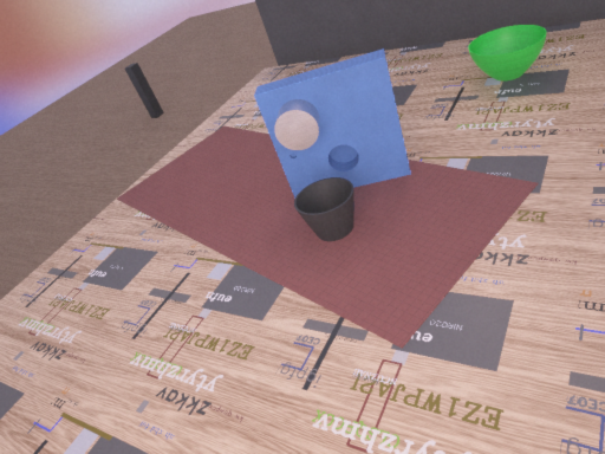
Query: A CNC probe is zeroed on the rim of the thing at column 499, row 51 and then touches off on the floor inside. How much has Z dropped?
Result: 4.6 centimetres
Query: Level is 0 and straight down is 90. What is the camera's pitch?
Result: 35 degrees
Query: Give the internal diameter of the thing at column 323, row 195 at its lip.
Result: 6.1 centimetres
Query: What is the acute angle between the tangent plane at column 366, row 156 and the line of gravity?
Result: 0 degrees
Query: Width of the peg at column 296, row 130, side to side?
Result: 4.7 centimetres
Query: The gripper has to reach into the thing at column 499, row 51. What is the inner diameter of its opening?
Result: 9.6 centimetres
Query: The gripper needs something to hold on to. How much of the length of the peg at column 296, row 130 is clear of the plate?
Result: 2.8 centimetres
